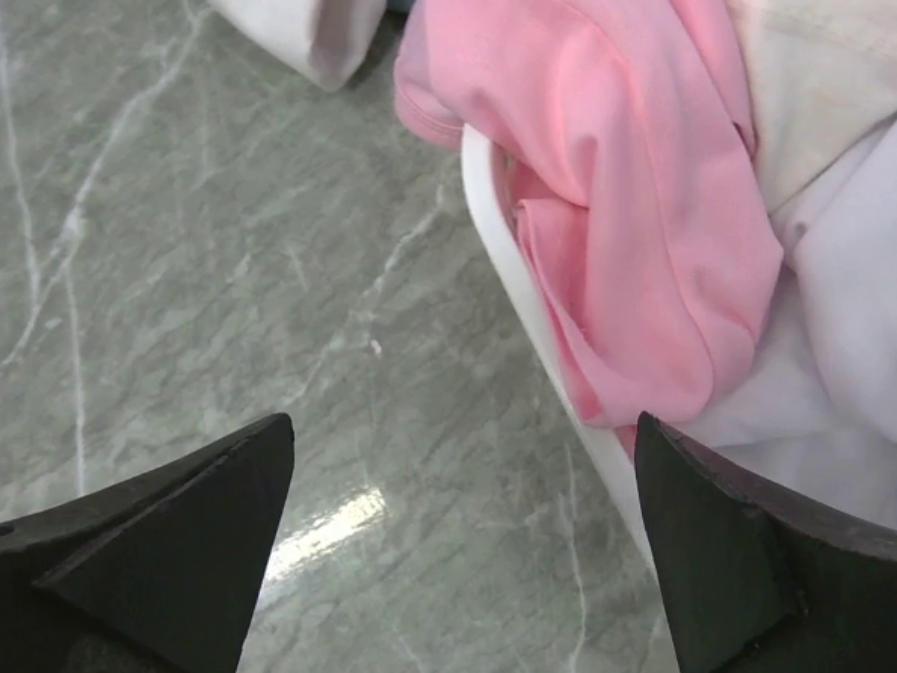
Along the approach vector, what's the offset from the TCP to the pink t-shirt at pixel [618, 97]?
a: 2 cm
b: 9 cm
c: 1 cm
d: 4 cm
b: 9 cm
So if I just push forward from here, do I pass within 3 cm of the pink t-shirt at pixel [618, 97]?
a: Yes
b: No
b: No
